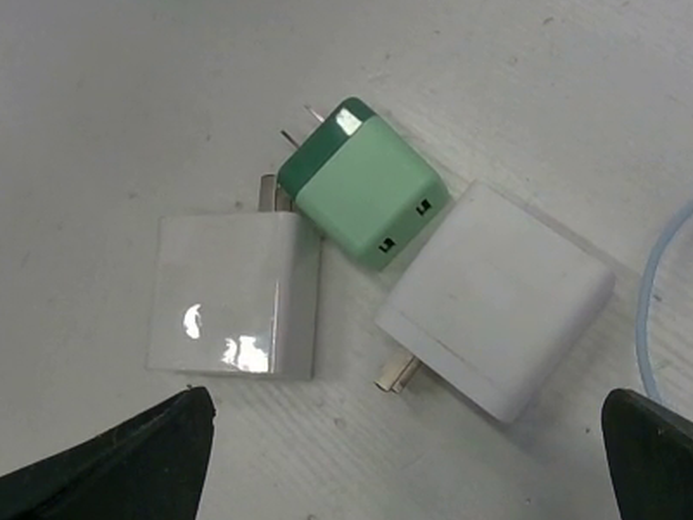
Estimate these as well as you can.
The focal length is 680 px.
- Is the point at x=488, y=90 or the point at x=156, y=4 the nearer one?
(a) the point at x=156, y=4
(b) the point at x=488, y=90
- b
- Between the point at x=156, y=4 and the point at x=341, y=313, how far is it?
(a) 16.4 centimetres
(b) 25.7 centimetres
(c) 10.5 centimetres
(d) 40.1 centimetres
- a
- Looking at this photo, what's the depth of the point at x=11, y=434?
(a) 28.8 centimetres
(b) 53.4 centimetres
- a
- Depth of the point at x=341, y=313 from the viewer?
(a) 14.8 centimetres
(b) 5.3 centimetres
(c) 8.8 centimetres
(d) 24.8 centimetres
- d
